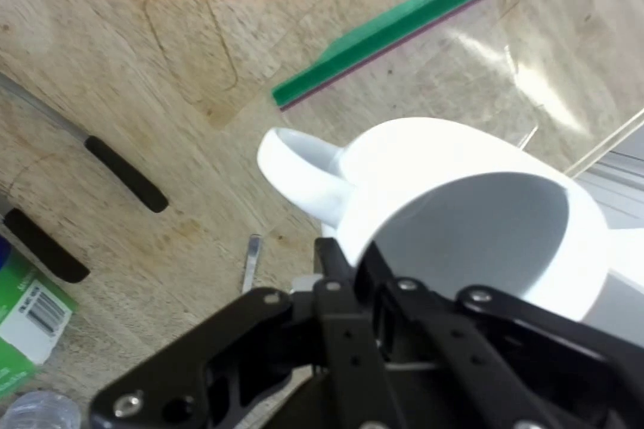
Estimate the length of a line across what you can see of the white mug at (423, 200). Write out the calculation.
Physical size ≈ 12.8 cm
Opposite edges: (260, 145), (607, 262)
Size in pixels = √((607 − 260)² + (262 − 145)²) = 366 px
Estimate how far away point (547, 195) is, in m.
0.162
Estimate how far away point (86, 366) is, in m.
0.383
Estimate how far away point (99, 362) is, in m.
0.384
